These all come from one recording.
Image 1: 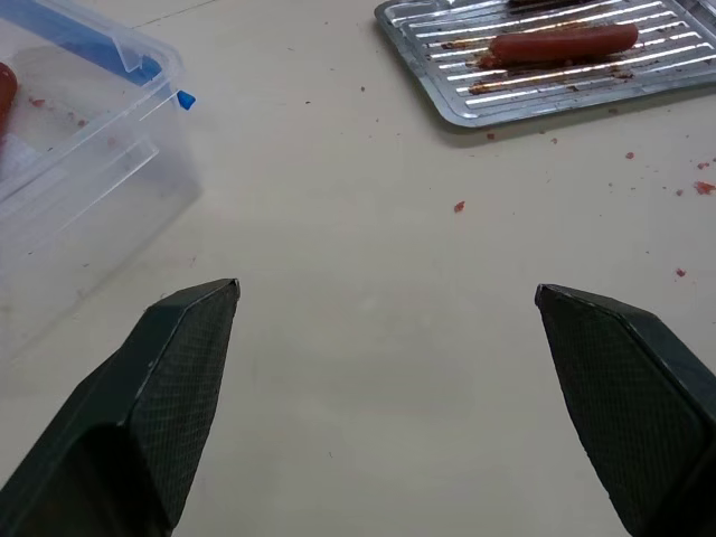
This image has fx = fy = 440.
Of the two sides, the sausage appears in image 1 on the right.
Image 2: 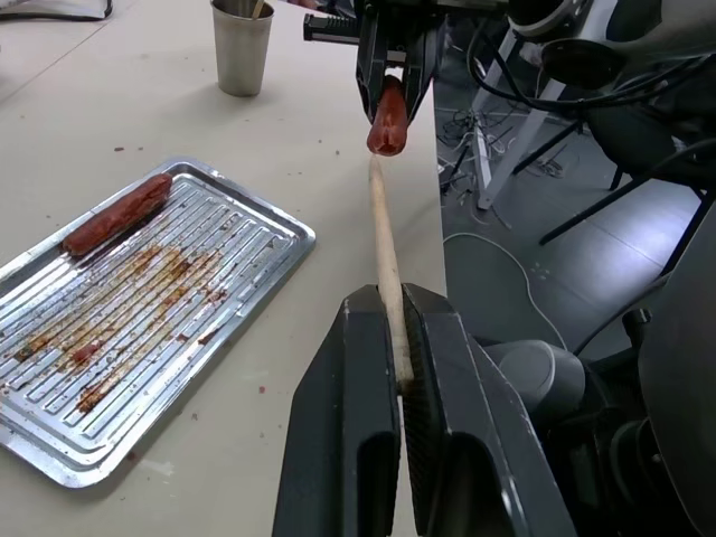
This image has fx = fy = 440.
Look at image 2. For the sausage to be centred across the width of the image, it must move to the right.
